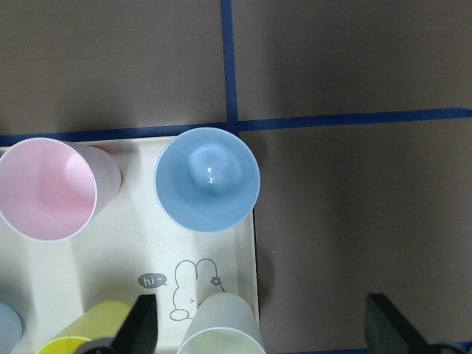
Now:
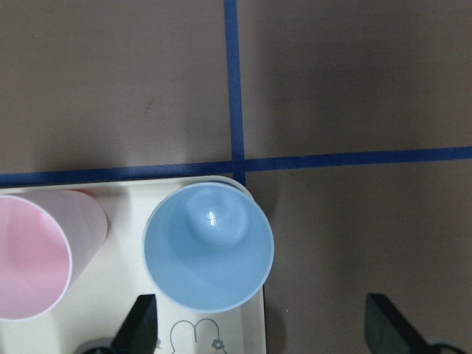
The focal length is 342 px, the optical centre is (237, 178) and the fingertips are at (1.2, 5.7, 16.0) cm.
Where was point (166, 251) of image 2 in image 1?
[173, 191]
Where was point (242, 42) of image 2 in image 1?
[235, 19]
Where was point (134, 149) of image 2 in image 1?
[143, 112]
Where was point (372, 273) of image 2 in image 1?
[350, 219]
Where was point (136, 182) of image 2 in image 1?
[145, 139]
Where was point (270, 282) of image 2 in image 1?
[259, 226]
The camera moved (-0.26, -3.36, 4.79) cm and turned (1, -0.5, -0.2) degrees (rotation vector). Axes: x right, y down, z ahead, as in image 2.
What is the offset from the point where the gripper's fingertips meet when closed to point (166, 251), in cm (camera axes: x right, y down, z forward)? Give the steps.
In image 1: (173, 191)
Lens distortion: small
With the camera's turn undone = (173, 191) rotated by (-1, 0.5, 0.2) degrees = (176, 197)
Disparity in y = 197 - 251 = -54 px
Pixels from centre = 197 - 178 = 19 px
Depth = (focal length × move down - pixels from centre × move ahead) / disparity = (342 × (-3.36) - 19 × 4.79) / (-54) = (-1149.12 - 91.01) / (-54) = -1240.13 / (-54) = 23.0 cm
Right of the camera = (x - centre x) × depth / focal length = (166 - 237) × 23.0 / 342 = -4.8 cm
Down from the camera = (y - centre y) × depth / focal length = (251 - 178) × 23.0 / 342 = 4.9 cm
From the fingertips = (right, down, depth) - fingertips = (-4.8, 4.9, 23.0) - (1.2, 5.7, 16.0) = (-6.0, -0.8, 7.0) cm
Between the fingers? no
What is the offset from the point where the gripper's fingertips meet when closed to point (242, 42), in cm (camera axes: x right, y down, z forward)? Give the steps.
In image 1: (235, 19)
Lens distortion: small
With the camera's turn undone = (235, 19) rotated by (-1, 0.5, 0.2) degrees = (239, 26)
Disparity in y = 26 - 42 = -16 px
Pixels from centre = 26 - 178 = -152 px
Depth = (focal length × move down - pixels from centre × move ahead) / disparity = (342 × (-3.36) - (-152) × 4.79) / (-16) = (-1149.12 - (-728.08)) / (-16) = -421.04 / (-16) = 26.3 cm
Right of the camera = (x - centre x) × depth / focal length = (242 - 237) × 26.3 / 342 = 0.4 cm
Down from the camera = (y - centre y) × depth / focal length = (42 - 178) × 26.3 / 342 = -10.5 cm
From the fingertips = (right, down, depth) - fingertips = (0.4, -10.5, 26.3) - (1.2, 5.7, 16.0) = (-0.8, -16.2, 10.3) cm
Between the fingers? no
